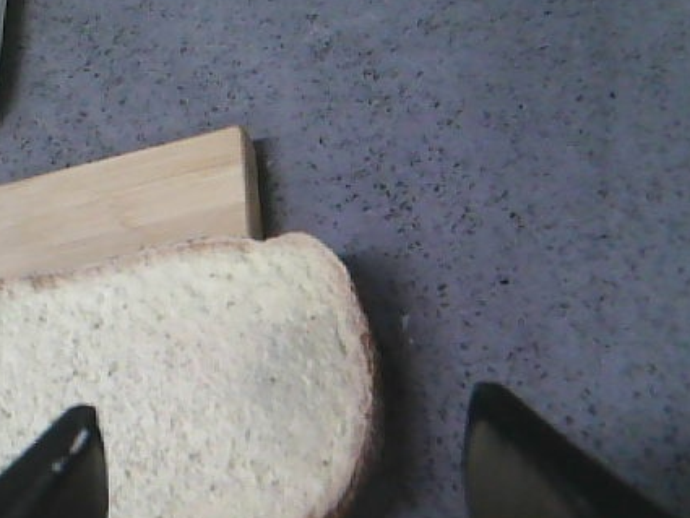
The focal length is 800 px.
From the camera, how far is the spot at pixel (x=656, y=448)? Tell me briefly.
The spot at pixel (x=656, y=448) sits about 24.1 cm away.
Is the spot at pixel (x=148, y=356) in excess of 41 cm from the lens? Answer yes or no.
No.
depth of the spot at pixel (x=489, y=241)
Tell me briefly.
Estimated at 28.6 cm.
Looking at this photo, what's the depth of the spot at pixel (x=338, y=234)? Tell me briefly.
Somewhere near 30.1 cm.
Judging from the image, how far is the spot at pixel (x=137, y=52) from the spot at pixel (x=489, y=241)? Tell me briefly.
Estimated: 20.1 cm.
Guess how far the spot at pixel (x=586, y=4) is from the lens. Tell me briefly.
Looks like 33.2 cm.
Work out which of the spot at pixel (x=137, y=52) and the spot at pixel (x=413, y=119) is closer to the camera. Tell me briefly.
That's the spot at pixel (x=413, y=119).
